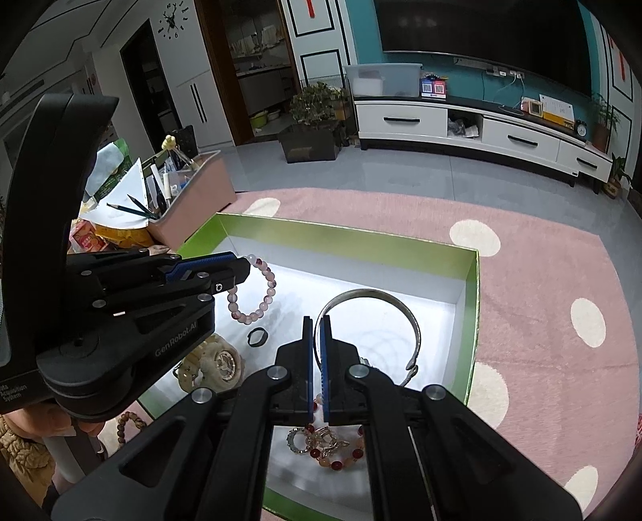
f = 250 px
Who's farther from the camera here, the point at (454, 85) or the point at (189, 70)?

point at (189, 70)

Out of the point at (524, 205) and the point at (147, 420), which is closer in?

point at (147, 420)

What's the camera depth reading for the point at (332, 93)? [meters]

1.48

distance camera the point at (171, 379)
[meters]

0.20

